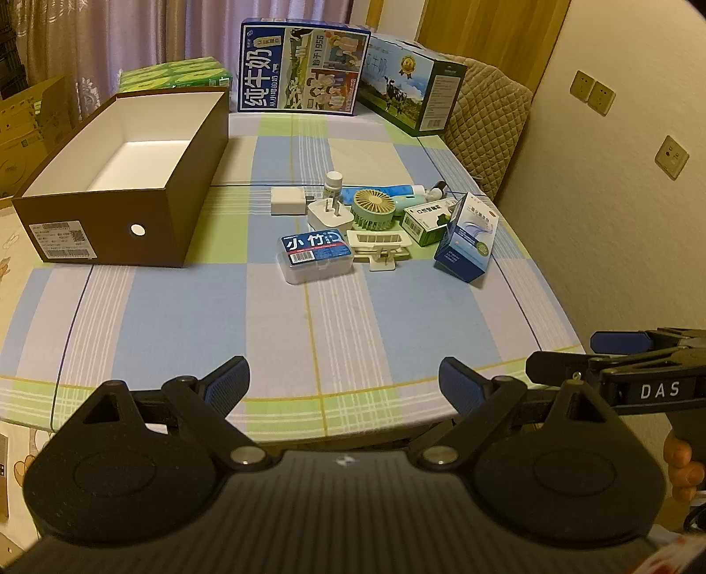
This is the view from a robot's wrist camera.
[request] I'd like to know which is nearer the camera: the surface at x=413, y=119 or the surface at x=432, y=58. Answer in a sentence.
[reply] Out of the surface at x=413, y=119 and the surface at x=432, y=58, closest to the camera is the surface at x=432, y=58.
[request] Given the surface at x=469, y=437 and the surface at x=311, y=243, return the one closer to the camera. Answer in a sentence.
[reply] In the comparison between the surface at x=469, y=437 and the surface at x=311, y=243, the closer to the camera is the surface at x=469, y=437.
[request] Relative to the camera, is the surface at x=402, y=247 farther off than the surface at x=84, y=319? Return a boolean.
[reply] True
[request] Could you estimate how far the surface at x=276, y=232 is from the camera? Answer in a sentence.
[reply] The z-distance from the camera to the surface at x=276, y=232 is 44.2 cm.
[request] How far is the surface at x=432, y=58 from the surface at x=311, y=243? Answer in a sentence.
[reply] A string stretched from the surface at x=432, y=58 to the surface at x=311, y=243 would measure 52.2 cm.
